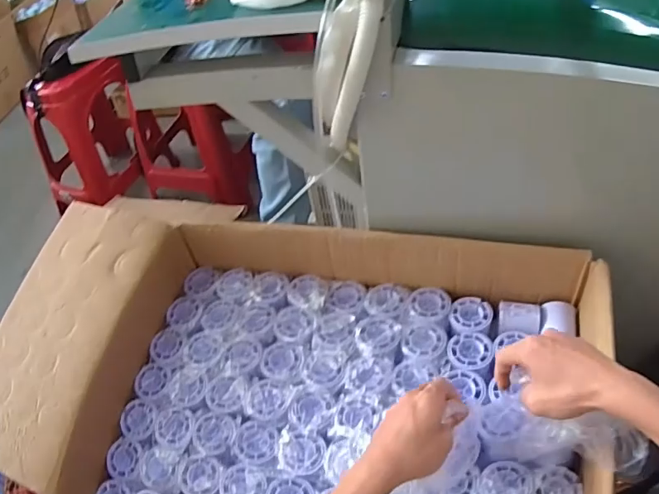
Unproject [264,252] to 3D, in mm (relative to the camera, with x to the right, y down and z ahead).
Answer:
(-90, 7, 701)

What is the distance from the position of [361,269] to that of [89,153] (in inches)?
38.51

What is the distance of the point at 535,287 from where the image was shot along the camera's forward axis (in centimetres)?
62.5

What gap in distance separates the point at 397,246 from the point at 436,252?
0.165ft

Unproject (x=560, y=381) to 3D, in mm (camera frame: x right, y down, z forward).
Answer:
(189, 115, 384)

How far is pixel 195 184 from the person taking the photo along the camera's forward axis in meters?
1.325

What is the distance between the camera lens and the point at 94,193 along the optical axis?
1315 millimetres

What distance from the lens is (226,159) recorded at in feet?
4.200

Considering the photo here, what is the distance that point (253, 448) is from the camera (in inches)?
21.54

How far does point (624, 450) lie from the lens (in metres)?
0.387

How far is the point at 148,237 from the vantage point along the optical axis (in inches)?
26.97

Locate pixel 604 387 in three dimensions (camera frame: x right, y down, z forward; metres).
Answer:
(0.219, 0.117, 0.360)

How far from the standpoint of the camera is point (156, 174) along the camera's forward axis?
1384mm

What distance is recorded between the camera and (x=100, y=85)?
4.254ft
